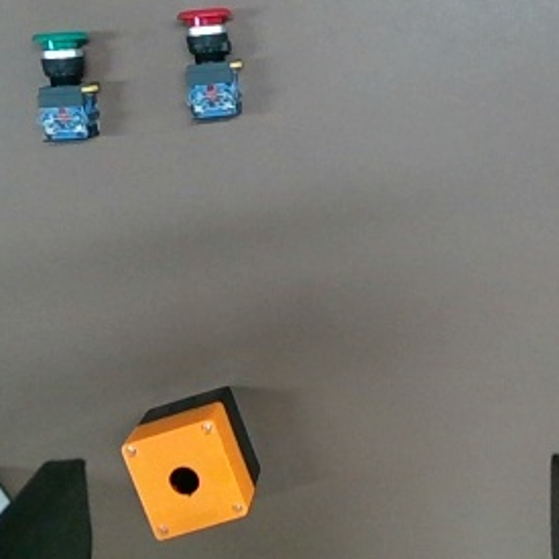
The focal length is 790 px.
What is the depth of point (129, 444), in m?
0.564
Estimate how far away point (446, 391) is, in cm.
62.0
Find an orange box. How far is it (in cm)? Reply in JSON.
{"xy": [190, 456], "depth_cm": 56.3}
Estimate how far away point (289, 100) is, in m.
0.589
